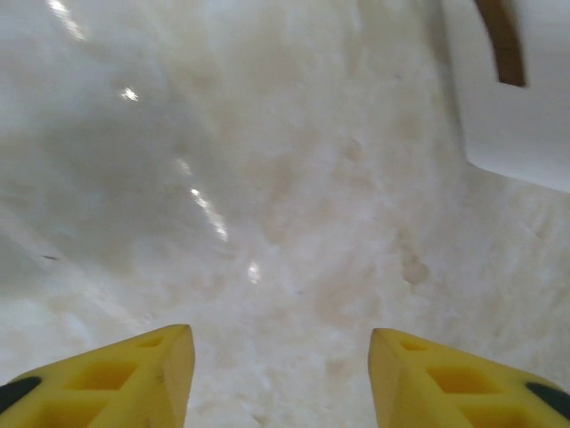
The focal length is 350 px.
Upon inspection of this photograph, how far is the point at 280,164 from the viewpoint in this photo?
0.735 feet

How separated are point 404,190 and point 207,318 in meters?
0.180

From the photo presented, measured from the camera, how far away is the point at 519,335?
47.8cm

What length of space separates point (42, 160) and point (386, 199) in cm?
22.7

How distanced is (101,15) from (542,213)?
451 millimetres

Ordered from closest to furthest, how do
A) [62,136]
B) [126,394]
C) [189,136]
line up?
1. [126,394]
2. [62,136]
3. [189,136]

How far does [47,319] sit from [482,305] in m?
0.422

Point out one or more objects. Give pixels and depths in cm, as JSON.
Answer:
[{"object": "brown strip", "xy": [503, 45], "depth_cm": 20.1}]

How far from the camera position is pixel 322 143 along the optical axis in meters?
0.232

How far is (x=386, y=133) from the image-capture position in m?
0.252

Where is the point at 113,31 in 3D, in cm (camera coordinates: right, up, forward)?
(-7.7, 8.6, 16.2)

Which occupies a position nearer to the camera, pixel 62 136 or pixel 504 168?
pixel 62 136

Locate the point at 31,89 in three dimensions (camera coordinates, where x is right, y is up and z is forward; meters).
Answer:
(-0.111, 0.057, 0.156)

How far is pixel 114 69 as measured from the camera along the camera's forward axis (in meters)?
0.167

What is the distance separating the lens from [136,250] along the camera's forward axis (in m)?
0.203

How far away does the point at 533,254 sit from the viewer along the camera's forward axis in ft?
1.354

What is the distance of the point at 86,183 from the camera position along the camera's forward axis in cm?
17.9

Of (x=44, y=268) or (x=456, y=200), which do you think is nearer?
(x=44, y=268)
